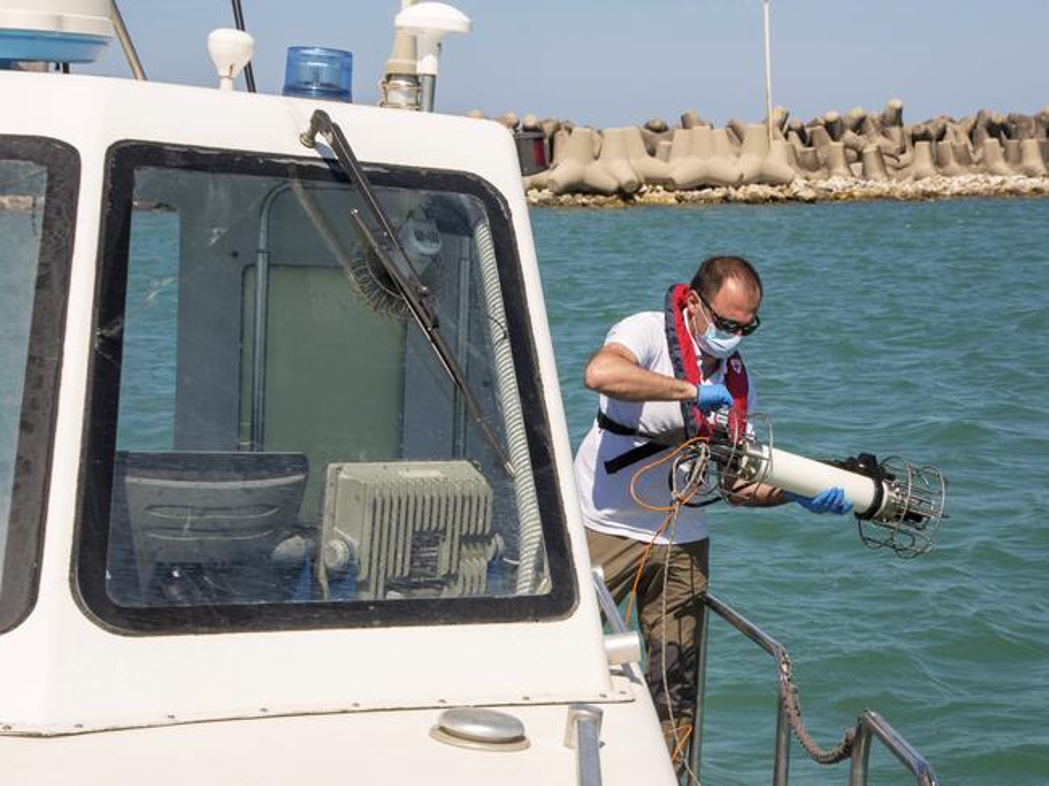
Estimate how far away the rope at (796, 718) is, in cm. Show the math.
Opposite edges: (778, 667), (852, 753)
Real span ≈ 27.1 cm
Span in the image = sqrt((852 - 778)^2 + (753 - 667)^2) = 113 px
Focal length ≈ 1720 px
Depth = focal length * real span / span in the image = 1720 * 27.1 / 113 = 412.5 cm
